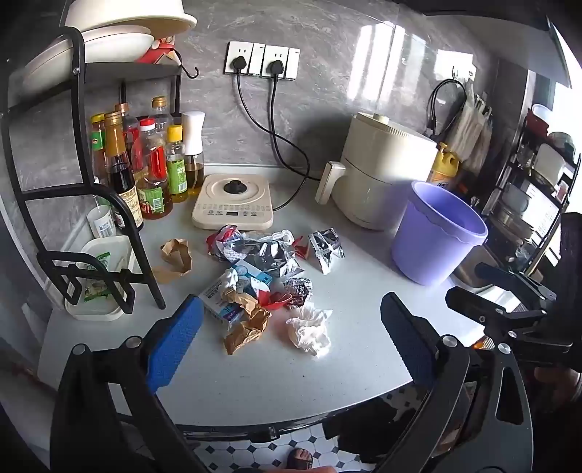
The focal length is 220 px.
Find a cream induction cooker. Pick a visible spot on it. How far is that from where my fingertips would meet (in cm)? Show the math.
Where the fingertips would meet: pixel (289, 291), depth ≈ 13.1 cm
Cream induction cooker: pixel (229, 199), depth ≈ 49.2 cm
Ahead = object depth − fingertip depth = 49.2 − 13.1 = 36.1 cm
Right of the fingertips ≈ -13.8 cm
Down from the fingertips ≈ -11.1 cm
Total distance = √(ahead² + right² + down²) = √(36.1² + (-13.8)² + (-11.1)²) = 40.2 cm
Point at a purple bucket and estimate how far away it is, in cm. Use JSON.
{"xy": [439, 229], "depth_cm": 31.8}
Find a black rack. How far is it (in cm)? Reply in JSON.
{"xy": [148, 71], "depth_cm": 21.4}
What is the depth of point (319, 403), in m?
0.221
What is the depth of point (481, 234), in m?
0.293
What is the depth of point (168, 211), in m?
0.456
